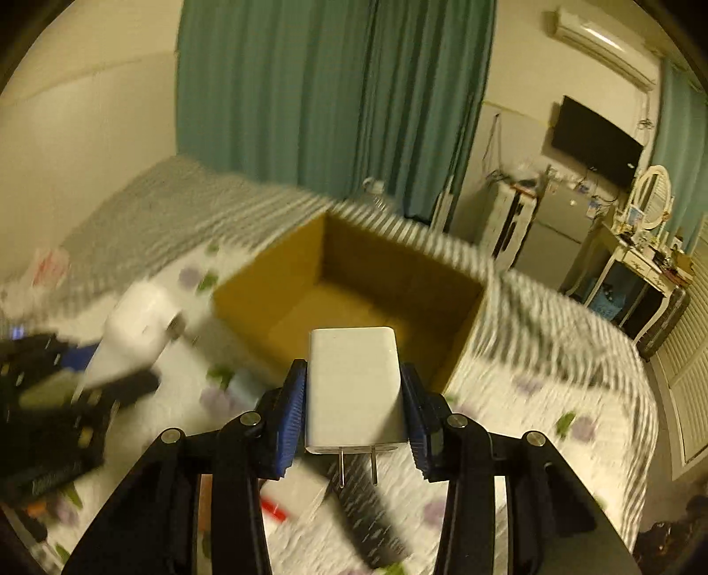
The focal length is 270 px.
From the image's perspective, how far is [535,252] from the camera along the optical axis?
4.853 ft

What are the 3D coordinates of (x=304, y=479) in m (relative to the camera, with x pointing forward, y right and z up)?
(0.214, -0.046, -0.173)

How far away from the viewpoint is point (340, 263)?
1.244 ft

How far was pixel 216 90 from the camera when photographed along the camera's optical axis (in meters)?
0.796

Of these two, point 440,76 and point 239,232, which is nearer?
point 239,232

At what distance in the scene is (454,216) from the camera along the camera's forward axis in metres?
2.056

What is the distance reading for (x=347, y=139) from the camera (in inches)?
75.43

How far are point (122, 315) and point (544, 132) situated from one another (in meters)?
2.215

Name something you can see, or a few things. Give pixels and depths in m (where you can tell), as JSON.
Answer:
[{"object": "white wall charger", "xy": [354, 389], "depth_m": 0.101}, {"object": "black remote", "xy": [363, 518], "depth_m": 0.187}, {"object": "red band", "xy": [274, 508]}]

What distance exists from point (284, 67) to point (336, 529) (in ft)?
5.466

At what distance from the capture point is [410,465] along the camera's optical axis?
0.784 ft

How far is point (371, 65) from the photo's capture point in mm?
1558

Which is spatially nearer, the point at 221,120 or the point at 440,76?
the point at 221,120

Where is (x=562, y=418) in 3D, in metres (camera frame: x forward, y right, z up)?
(0.255, 0.276, -0.160)

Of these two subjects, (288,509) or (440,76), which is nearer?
(288,509)

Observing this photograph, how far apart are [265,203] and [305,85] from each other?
48.12 inches

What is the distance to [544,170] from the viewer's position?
55.66 inches

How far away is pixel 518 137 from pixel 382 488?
2.121 meters
